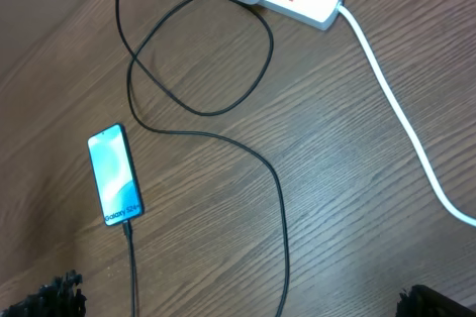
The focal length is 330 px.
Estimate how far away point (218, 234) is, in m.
0.472
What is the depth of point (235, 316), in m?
0.452
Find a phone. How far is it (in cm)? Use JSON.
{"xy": [116, 182], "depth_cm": 53.0}
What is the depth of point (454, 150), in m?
0.382
